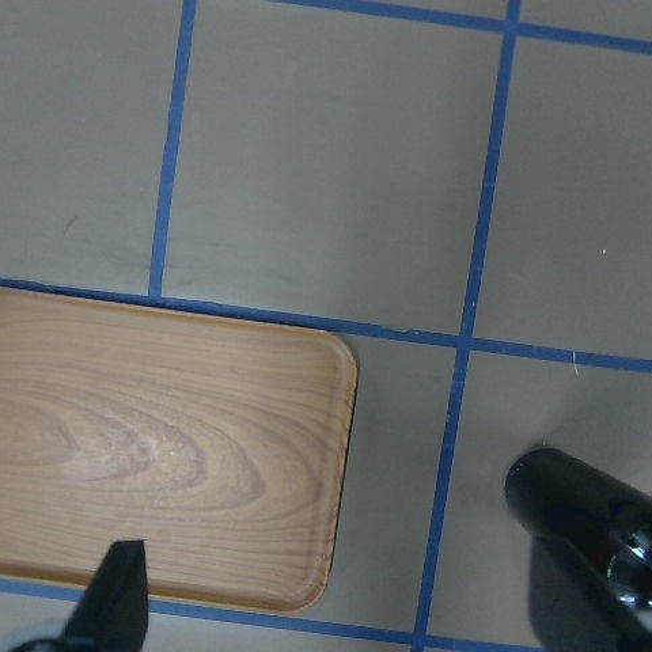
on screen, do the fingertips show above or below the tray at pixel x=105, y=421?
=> below
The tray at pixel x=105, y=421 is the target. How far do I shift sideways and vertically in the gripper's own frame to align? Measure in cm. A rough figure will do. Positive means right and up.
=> [-15, -5]
